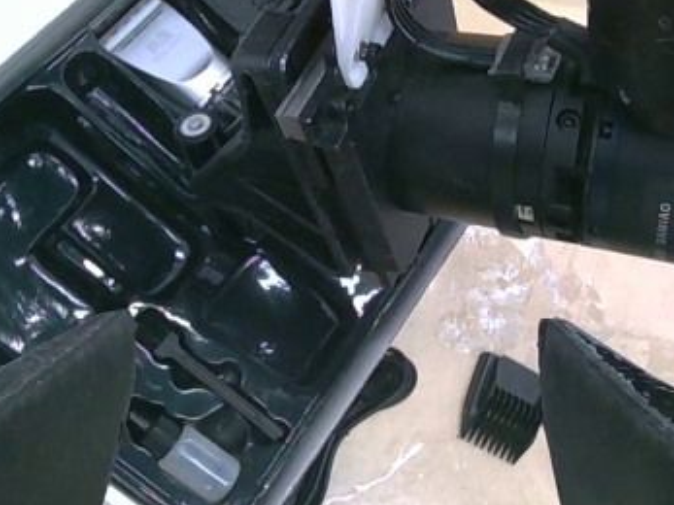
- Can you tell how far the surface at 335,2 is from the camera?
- ~179 mm.
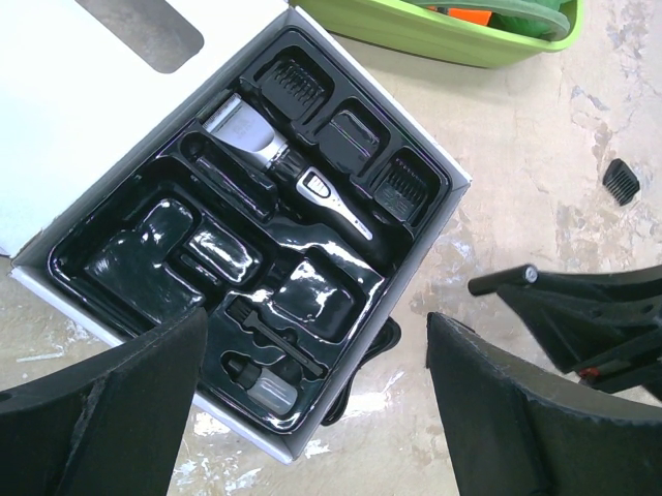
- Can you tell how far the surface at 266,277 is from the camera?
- ~292 mm.
